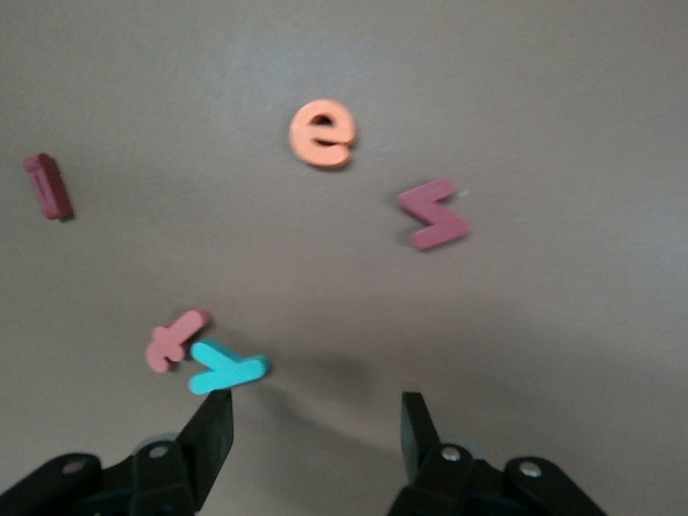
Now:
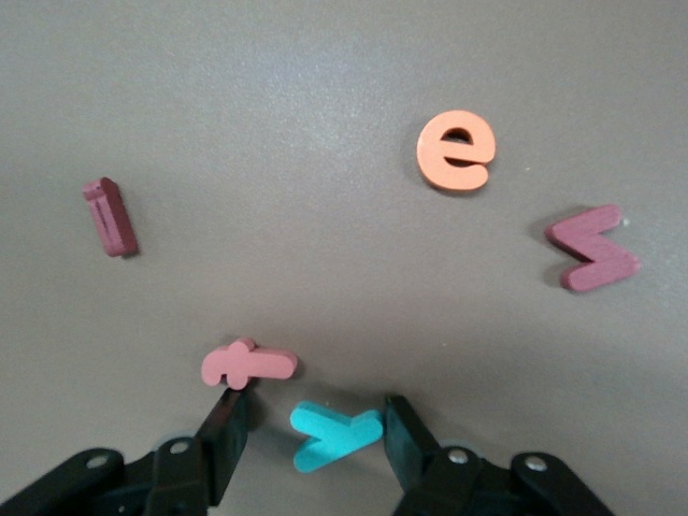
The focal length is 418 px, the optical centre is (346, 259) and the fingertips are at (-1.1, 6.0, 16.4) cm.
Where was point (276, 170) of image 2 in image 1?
[185, 149]
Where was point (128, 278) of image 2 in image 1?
[66, 239]
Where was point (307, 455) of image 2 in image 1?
[204, 383]
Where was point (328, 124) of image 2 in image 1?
[225, 111]
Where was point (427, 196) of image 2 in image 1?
[303, 171]
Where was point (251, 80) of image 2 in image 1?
[162, 73]
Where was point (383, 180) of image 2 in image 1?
[268, 157]
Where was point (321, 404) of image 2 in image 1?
[218, 342]
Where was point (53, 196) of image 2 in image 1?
[0, 168]
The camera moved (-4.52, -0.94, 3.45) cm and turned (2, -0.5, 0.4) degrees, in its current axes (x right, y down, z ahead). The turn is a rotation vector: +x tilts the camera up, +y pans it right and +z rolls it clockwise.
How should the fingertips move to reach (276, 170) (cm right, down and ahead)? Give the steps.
Match in image 1: (185, 149)
Lens distortion: small
Without the rotation = (185, 149) rotated by (-2, 0.5, -0.4) degrees = (190, 166)
Shift in x = 190 − 276 = -86 px
Pixels from centre = 190 − 346 = -156 px
Depth = (focal length × move right − pixels from centre × move ahead) ÷ shift = (418 × (-4.52) − (-156) × 3.45) ÷ (-86) = (-1889.36 − (-538.2)) ÷ (-86) = -1351.16 ÷ (-86) = 15.7 cm
Right of the camera = (x − centre x) × depth ÷ focal length = (276 − 346) × 15.7 ÷ 418 = -2.6 cm
Down from the camera = (y − centre y) × depth ÷ focal length = (170 − 259) × 15.7 ÷ 418 = -3.3 cm
From the fingertips = (right, down, depth) − fingertips = (-2.6, -3.3, 15.7) − (-1.1, 6.0, 16.4) = (-1.5, -9.3, -0.7) cm
Would the fingertips close on that exact spot? no
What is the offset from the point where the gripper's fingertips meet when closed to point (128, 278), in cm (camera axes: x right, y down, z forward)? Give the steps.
Match in image 1: (66, 239)
Lens distortion: small
Without the rotation = (66, 239) rotated by (-2, 0.5, -0.4) degrees = (71, 256)
Shift in x = 71 − 128 = -57 px
Pixels from centre = 71 − 346 = -275 px
Depth = (focal length × move right − pixels from centre × move ahead) ÷ shift = (418 × (-4.52) − (-275) × 3.45) ÷ (-57) = (-1889.36 − (-948.75)) ÷ (-57) = -940.61 ÷ (-57) = 16.5 cm
Right of the camera = (x − centre x) × depth ÷ focal length = (128 − 346) × 16.5 ÷ 418 = -8.6 cm
Down from the camera = (y − centre y) × depth ÷ focal length = (278 − 259) × 16.5 ÷ 418 = 0.8 cm
From the fingertips = (right, down, depth) − fingertips = (-8.6, 0.8, 16.5) − (-1.1, 6.0, 16.4) = (-7.5, -5.2, 0.1) cm
Would the fingertips close on that exact spot? no
